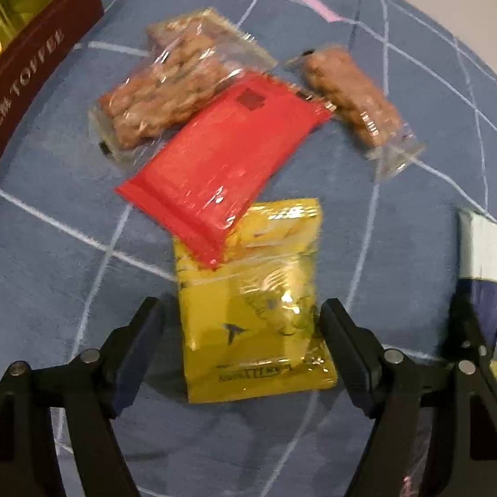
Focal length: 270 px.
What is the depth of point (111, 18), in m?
0.13
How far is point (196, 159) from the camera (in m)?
0.10
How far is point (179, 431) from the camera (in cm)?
8.6
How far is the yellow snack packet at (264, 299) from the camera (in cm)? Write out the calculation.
Real span ~ 5.1 cm
Endpoints: (178, 308), (315, 295)
Span in pixels = sqrt((315 - 178)**2 + (308 - 295)**2) = 138 px
Depth = focal length * real span / span in pixels = 270 * 5.1 / 138 = 10.0 cm
